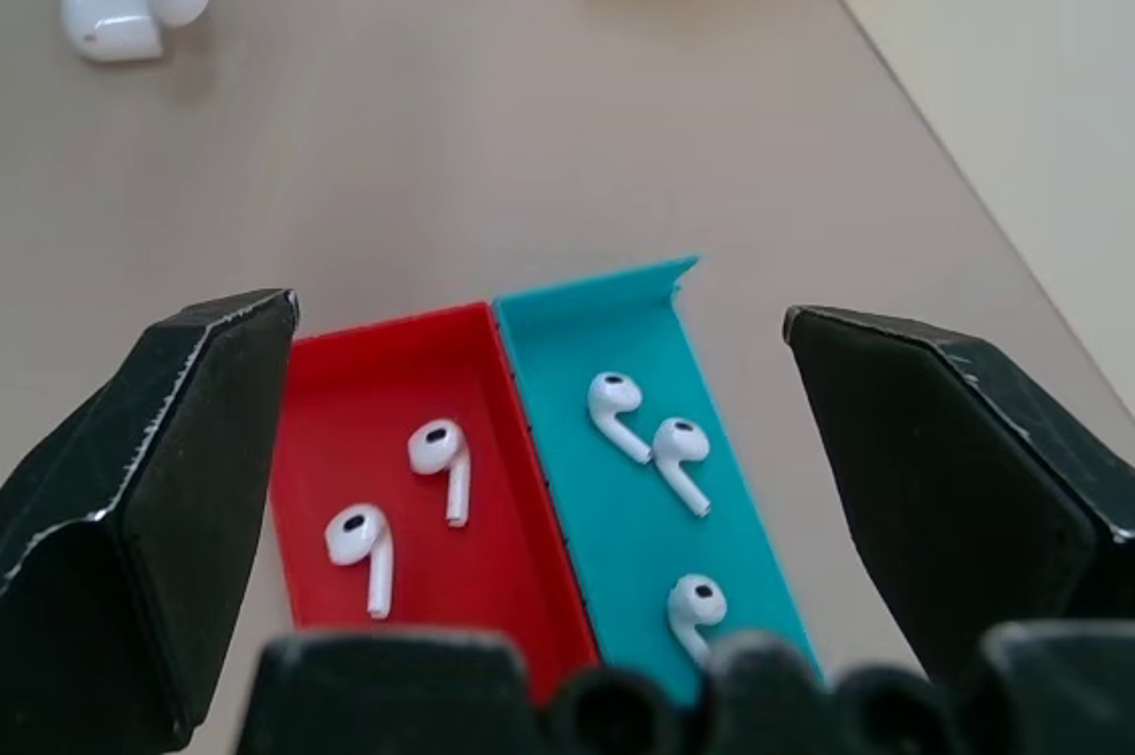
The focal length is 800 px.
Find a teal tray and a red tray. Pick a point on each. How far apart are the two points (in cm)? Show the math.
Teal tray: at (633, 336), depth ≈ 26.7 cm
Red tray: at (332, 398), depth ≈ 24.0 cm
Offset across the image ≈ 9.7 cm
Depth offset = 26.7 - 24.0 = 2.7 cm
Total distance = √(offset across the image² + depth offset²) = √(9.7² + 2.7²) = 10.1 cm
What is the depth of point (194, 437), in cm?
6.8
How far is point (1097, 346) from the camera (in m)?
0.30
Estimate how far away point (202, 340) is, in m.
0.07
